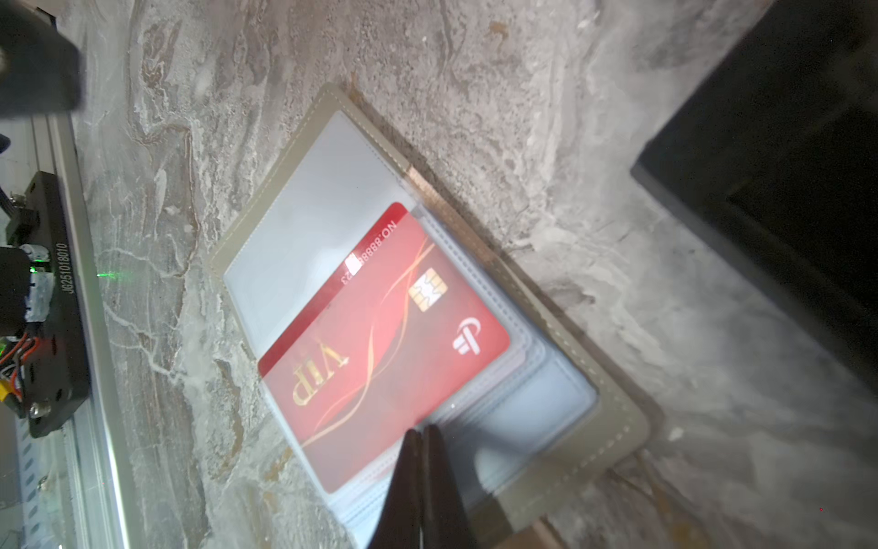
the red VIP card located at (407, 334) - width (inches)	1.9
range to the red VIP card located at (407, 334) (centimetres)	9.7
